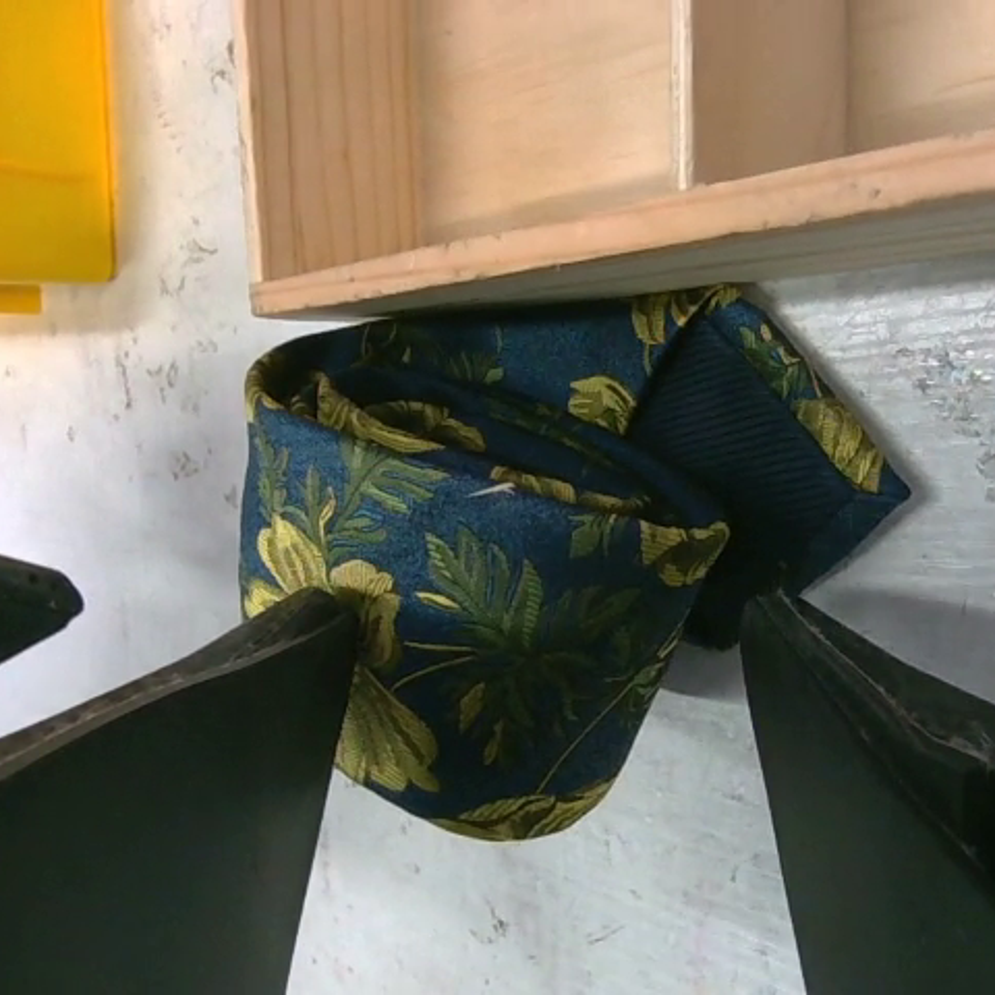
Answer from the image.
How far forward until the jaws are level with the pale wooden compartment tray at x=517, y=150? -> 10.3 cm forward.
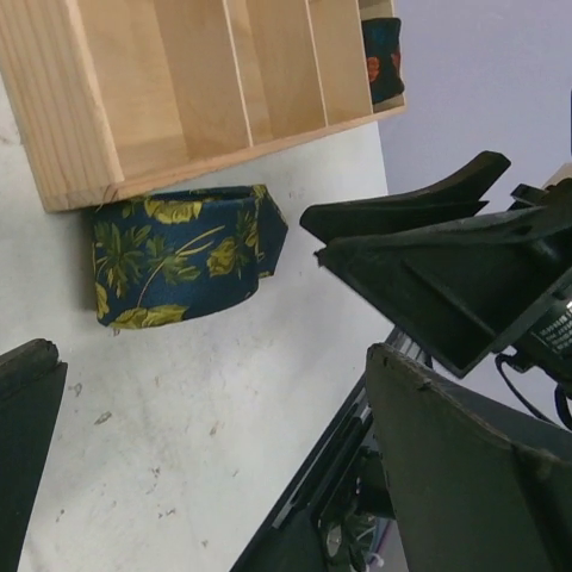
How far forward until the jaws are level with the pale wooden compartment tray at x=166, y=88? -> 20.2 cm forward.
